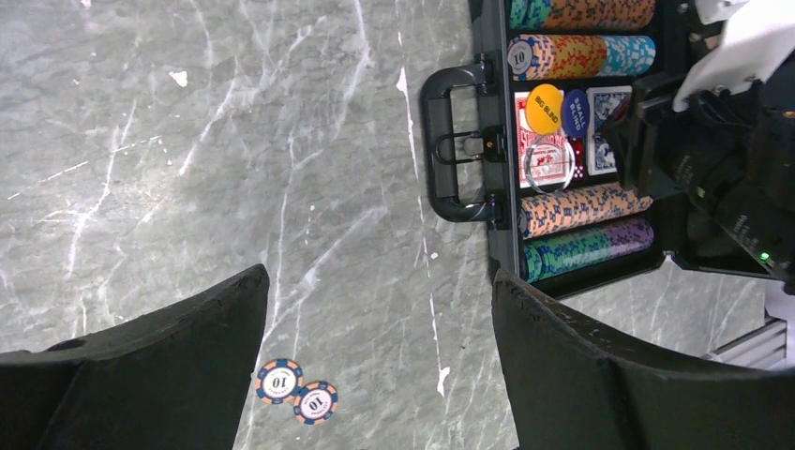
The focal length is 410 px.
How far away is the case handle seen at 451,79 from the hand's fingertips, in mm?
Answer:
253
